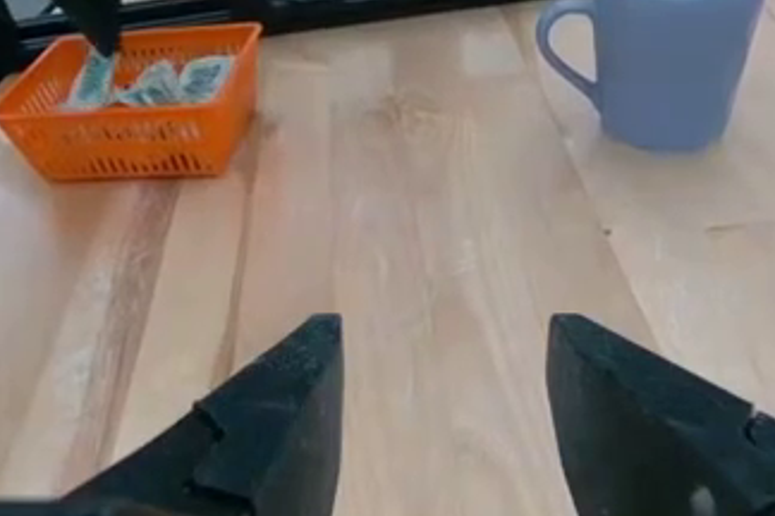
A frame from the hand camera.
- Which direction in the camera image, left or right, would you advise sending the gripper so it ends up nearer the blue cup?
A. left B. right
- B.
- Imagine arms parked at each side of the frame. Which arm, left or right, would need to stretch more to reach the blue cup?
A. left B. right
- A.
